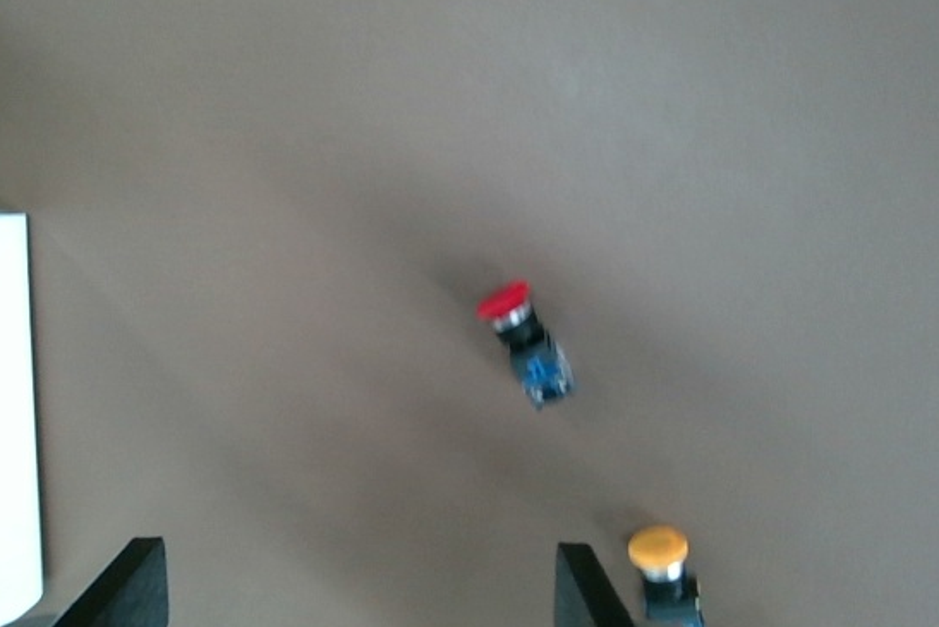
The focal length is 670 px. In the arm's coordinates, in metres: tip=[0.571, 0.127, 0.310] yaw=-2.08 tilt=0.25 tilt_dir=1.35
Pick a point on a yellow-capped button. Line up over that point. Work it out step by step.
Yellow-capped button: at (660, 550)
Where the gripper would land: (492, 330)
Gap right in the picture ≈ 0.114 m
Gap up in the picture ≈ -0.151 m
Picture right, in the arm's axes = (cos(yaw), sin(yaw)) = (cos(-2.08), sin(-2.08)) = (-0.487, -0.873)
Picture up, in the arm's axes = (-sin(yaw), cos(yaw)) = (0.873, -0.487)
Move = gap right × picture right + gap up × picture up = 0.114 × (-0.487, -0.873) + (-0.151) × (0.873, -0.487) = (-0.187, -0.026) m
Goal = tip + move = (0.571, 0.127) + (-0.187, -0.026) = (0.384, 0.101) m
Length of the move = √((-0.187)² + (-0.026)²) = 0.189 m
Lined up before moving (within 0.02 m)? 0.189 ≥ 0.02, so no
